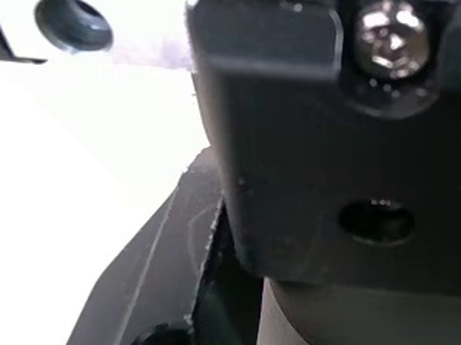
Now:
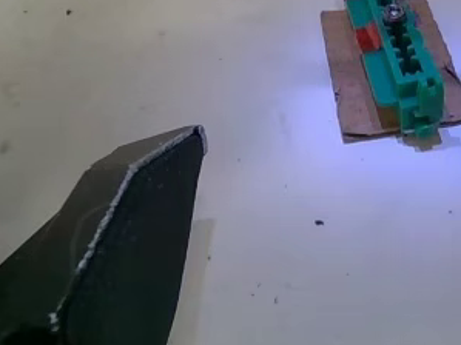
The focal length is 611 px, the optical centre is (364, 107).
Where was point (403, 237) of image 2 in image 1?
out of view
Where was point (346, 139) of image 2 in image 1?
out of view
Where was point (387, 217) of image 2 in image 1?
out of view
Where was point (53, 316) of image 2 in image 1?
on the gripper
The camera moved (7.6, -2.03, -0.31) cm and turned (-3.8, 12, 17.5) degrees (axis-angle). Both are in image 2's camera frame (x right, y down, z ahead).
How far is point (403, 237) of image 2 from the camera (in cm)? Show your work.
In image 1: out of view, so can't triangulate
Depth: about 11.5 cm
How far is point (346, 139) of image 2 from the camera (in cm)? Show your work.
In image 1: out of view, so can't triangulate
Depth: about 13.1 cm
